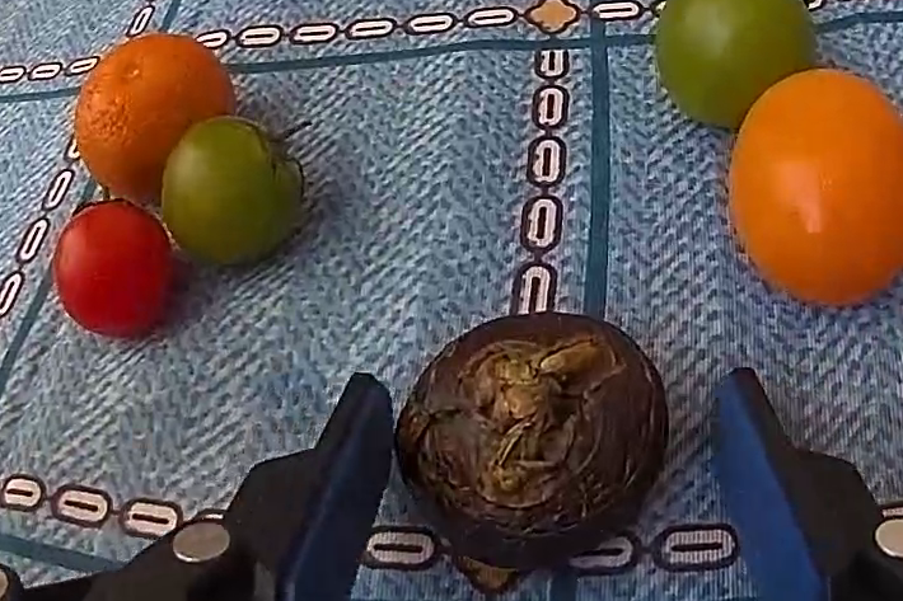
Prompt: If the dark brown round fruit located at (534, 426) is to end up where the green fruit located at (733, 36) is now, must it go left or right in the camera view?
Response: Right.

Prompt: If the arm must grab whichever item is horizontally nearer the right edge of the image, which does it take, the orange fruit located at (824, 168) or the dark brown round fruit located at (534, 426)?
Response: The orange fruit.

Prompt: If the image is cropped to the columns between its right edge and the red tomato located at (111, 264)'s center, is the orange fruit located at (824, 168)'s center inside the crop?
Response: Yes.

